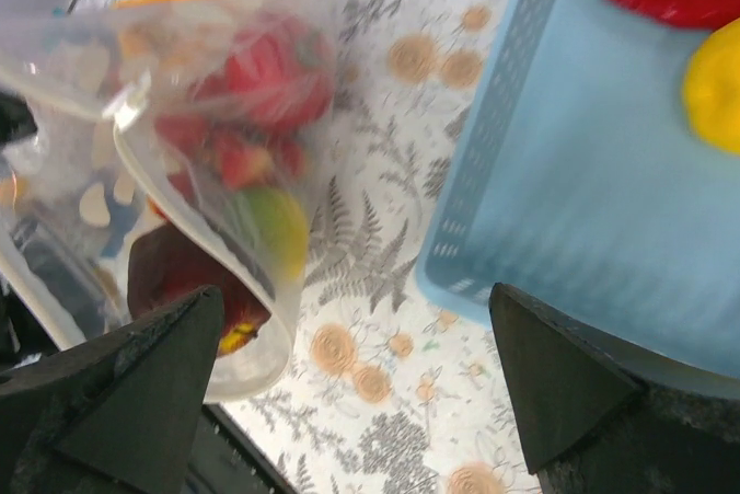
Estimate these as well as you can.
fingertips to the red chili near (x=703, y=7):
0.29 meters
